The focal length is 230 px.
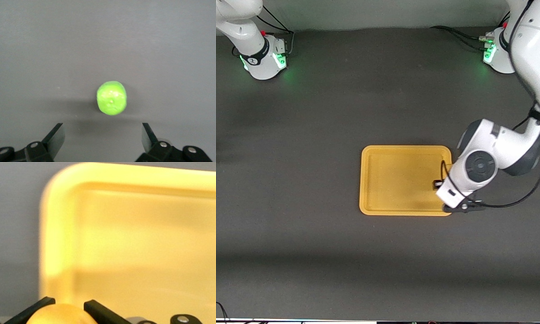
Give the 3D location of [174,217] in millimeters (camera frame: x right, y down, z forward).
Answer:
(57, -23, 206)

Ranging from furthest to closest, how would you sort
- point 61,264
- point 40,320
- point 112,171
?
1. point 61,264
2. point 112,171
3. point 40,320

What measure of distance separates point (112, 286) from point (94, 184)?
0.10 meters

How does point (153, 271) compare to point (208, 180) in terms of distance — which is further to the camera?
point (153, 271)

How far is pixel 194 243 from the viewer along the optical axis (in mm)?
216

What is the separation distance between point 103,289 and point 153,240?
0.219 feet

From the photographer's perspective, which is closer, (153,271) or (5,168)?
(5,168)

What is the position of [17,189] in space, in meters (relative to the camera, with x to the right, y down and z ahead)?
(-0.080, -0.048, 0.194)

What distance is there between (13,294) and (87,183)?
0.449ft

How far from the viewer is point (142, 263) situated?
219 millimetres

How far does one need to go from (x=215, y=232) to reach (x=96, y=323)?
0.15 metres

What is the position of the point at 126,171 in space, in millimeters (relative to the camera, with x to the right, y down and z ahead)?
(13, -54, 172)

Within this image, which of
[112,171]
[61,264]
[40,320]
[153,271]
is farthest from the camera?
[153,271]

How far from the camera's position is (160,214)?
20.4 cm

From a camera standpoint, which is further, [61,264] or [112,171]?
[61,264]

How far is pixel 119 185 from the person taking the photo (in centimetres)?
18.8

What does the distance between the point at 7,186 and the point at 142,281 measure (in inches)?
5.98

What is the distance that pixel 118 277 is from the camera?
223 millimetres

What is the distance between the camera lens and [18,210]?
20.1 centimetres

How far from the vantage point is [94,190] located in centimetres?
19.2

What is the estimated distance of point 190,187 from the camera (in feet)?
0.63

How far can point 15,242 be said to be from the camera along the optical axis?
0.21 meters

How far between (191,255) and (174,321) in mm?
118
